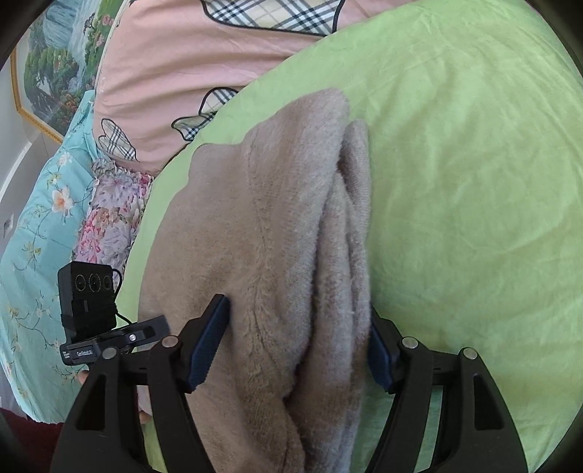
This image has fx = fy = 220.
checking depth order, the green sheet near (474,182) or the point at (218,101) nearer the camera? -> Between the green sheet near (474,182) and the point at (218,101), the one closer to the camera is the green sheet near (474,182).
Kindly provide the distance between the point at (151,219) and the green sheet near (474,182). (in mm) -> The 3D distance between the point at (151,219) and the green sheet near (474,182) comes to 593 millimeters.
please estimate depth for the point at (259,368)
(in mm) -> The range from the camera to the point at (259,368) is 85 millimeters.
